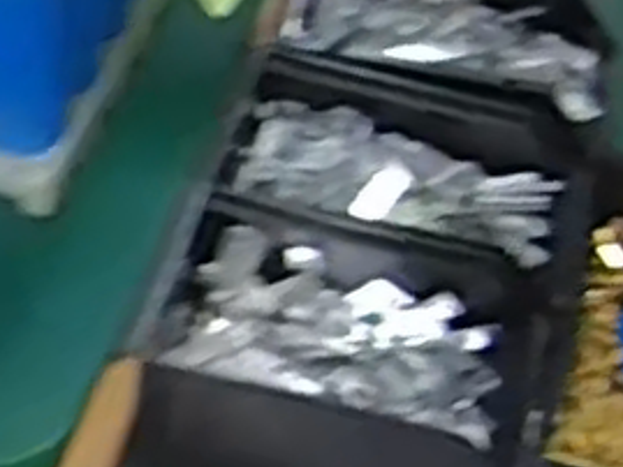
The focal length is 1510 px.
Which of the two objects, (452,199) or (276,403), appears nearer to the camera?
(276,403)

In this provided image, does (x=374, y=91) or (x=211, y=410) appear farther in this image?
(x=374, y=91)

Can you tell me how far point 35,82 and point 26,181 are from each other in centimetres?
4.6

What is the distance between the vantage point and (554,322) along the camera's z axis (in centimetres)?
66.8

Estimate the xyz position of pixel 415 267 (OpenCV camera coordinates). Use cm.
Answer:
(4.6, 1.5, 66.1)

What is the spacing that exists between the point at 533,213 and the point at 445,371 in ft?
0.32

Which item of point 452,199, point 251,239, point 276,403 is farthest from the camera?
point 452,199

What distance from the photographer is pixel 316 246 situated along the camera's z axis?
67.3 cm

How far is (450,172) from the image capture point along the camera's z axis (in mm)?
743

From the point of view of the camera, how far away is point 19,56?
0.65 meters

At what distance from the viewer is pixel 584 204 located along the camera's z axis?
0.71 meters

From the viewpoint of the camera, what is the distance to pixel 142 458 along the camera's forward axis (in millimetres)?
626

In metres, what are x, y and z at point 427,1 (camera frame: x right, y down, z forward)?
(0.064, -0.128, 0.828)

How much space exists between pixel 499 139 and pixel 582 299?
98 millimetres

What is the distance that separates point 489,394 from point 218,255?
0.13 metres

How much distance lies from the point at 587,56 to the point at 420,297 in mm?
199

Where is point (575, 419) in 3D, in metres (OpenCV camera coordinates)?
(0.111, 0.078, 0.631)

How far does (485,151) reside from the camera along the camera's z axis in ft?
2.41

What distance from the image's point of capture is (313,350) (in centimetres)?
65.1

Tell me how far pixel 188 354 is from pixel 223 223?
60mm

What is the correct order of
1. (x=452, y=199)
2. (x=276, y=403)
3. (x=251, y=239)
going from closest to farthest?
(x=276, y=403) < (x=251, y=239) < (x=452, y=199)

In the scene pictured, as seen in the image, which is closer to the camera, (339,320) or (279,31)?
(339,320)

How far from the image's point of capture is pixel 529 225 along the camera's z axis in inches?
28.20
